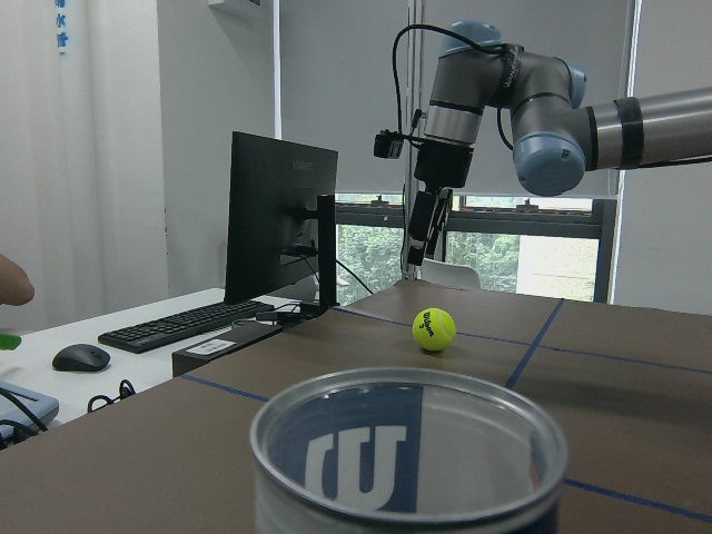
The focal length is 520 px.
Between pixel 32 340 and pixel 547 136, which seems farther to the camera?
pixel 32 340

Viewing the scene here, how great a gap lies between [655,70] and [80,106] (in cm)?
239.3

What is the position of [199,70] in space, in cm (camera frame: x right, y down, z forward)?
(-69.9, -88.7, 230.6)

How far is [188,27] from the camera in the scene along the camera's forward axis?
2.228 meters

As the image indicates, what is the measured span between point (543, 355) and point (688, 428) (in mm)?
252

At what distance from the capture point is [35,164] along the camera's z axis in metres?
2.352

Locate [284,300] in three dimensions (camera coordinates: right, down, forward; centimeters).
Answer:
(-21.1, 9.3, 151.8)

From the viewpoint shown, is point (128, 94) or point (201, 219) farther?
point (201, 219)

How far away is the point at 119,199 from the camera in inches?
90.17

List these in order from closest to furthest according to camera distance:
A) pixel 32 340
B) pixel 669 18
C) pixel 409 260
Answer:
pixel 409 260, pixel 32 340, pixel 669 18

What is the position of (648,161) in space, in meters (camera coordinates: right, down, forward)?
(0.323, -0.119, 0.571)

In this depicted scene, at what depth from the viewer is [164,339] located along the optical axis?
3.732ft

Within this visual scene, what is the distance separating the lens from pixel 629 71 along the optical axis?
2.148 metres

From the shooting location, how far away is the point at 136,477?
0.465 metres

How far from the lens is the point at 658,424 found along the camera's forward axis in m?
0.587

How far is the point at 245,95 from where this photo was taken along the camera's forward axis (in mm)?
2587

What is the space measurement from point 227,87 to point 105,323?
1.552 meters

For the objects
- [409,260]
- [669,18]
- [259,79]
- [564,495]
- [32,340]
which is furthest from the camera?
[259,79]

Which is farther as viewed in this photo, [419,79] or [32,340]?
[419,79]

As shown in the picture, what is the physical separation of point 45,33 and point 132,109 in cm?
49.9

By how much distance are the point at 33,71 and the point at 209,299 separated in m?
1.547

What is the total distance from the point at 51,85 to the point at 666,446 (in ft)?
8.391

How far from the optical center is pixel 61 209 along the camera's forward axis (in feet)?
7.671
